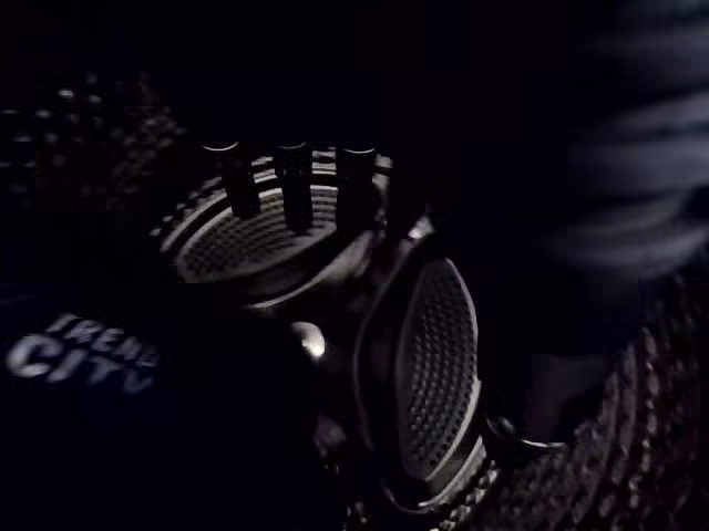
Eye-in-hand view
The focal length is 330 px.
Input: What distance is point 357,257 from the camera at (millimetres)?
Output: Estimated at 134 millimetres.
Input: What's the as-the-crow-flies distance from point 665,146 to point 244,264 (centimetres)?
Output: They're about 12.2 centimetres apart.
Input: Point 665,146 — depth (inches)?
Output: I'd estimate 1.7 inches.
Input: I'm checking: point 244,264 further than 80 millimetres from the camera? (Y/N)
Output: Y
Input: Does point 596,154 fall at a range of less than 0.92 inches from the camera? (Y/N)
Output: N
